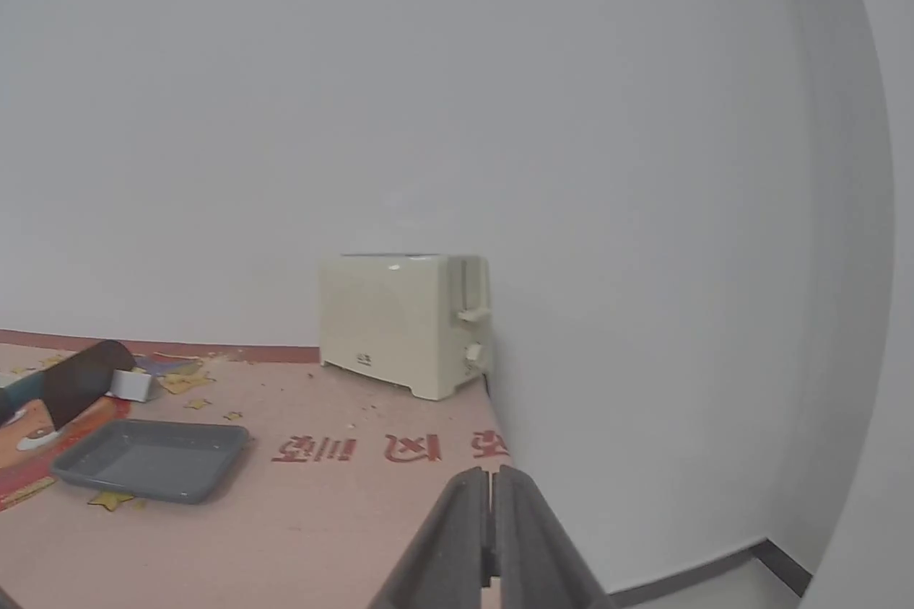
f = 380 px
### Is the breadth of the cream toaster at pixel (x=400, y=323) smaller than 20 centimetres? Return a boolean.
True

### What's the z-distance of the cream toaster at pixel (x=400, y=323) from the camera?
41.9 centimetres

